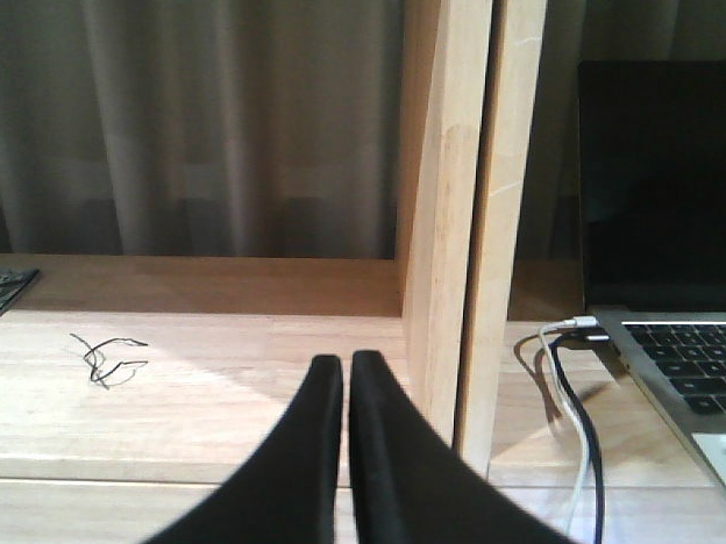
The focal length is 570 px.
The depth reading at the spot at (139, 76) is 59.1 centimetres.
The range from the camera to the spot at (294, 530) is 6.2 centimetres.
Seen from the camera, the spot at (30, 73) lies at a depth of 59.6 centimetres.
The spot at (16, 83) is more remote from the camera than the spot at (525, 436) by 22.8 centimetres.
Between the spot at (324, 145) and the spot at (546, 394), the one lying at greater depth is the spot at (324, 145).
